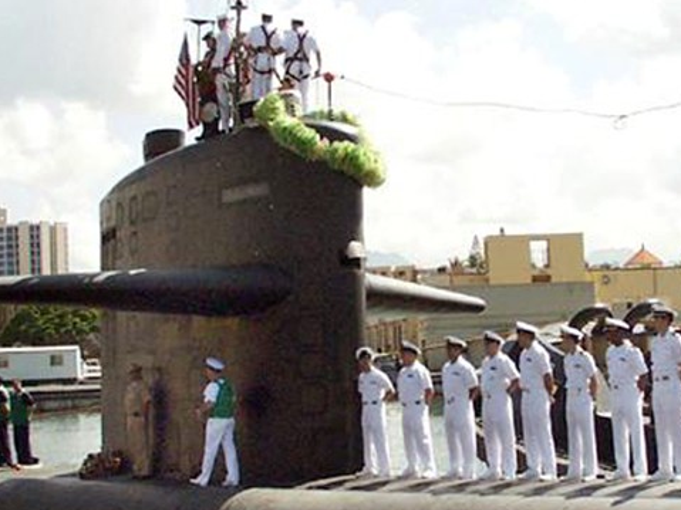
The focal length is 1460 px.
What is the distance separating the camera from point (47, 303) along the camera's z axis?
11367 millimetres

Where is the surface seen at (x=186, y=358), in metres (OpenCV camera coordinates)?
(-1.32, 0.90, 12.61)

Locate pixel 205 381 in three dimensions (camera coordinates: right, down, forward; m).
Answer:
(-1.14, 1.07, 12.38)

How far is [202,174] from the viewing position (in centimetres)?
1235

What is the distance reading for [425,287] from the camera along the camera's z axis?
13.7 metres

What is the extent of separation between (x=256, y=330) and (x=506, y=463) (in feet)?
7.58

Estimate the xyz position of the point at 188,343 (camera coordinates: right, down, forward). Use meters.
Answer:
(-1.30, 0.76, 12.55)

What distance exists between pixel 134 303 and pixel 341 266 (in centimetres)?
168

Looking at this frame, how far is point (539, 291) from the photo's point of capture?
51.4 metres

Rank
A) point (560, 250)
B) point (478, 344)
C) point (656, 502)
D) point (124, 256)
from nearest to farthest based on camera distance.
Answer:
point (656, 502) < point (124, 256) < point (478, 344) < point (560, 250)

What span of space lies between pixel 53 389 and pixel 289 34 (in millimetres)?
57014

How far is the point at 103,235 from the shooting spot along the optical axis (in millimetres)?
14221

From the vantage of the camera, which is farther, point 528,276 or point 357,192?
point 528,276

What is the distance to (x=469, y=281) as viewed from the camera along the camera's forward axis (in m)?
59.6

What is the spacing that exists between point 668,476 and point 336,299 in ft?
10.2

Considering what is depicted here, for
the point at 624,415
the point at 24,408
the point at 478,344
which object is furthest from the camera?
the point at 478,344

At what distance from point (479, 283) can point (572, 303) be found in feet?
23.0

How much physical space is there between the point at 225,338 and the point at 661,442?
375cm

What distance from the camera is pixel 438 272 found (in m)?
67.5

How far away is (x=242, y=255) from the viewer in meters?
11.9

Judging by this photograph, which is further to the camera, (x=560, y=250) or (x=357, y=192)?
(x=560, y=250)

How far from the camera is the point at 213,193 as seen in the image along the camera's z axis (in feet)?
40.0

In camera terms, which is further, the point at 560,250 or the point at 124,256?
the point at 560,250
